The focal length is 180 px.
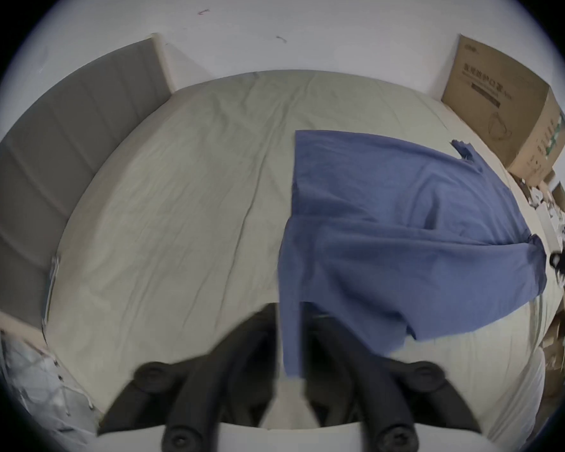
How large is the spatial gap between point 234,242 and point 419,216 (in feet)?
0.788

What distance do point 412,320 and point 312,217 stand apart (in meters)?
0.157

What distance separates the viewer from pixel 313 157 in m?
0.266

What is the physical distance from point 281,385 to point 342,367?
0.119 meters

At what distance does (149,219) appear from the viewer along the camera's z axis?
0.734 ft

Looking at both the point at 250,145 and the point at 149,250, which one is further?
the point at 250,145

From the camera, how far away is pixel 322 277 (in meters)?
0.168

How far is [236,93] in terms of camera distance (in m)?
0.471

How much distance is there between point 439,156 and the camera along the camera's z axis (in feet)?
0.860

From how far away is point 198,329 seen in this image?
0.148m

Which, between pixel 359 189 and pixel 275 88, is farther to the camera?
pixel 275 88

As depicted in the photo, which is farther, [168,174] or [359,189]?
[168,174]

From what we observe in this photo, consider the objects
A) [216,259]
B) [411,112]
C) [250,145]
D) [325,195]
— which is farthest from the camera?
[411,112]

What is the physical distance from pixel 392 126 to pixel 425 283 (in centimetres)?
36.7

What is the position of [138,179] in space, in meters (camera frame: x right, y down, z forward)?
(-0.286, -0.094, 0.279)

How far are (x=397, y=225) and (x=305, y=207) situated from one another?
0.111 meters

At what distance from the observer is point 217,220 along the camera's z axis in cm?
21.4

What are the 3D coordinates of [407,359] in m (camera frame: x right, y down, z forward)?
(0.126, 0.136, 0.121)

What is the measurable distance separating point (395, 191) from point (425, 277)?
0.420ft

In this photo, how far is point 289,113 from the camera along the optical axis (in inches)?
13.99

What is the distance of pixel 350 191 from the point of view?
0.738ft

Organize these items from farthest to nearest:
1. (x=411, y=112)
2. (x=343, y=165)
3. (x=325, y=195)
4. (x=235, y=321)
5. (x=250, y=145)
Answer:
(x=411, y=112)
(x=250, y=145)
(x=343, y=165)
(x=325, y=195)
(x=235, y=321)

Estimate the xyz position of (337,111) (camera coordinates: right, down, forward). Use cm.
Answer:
(12.8, -27.0, 36.0)
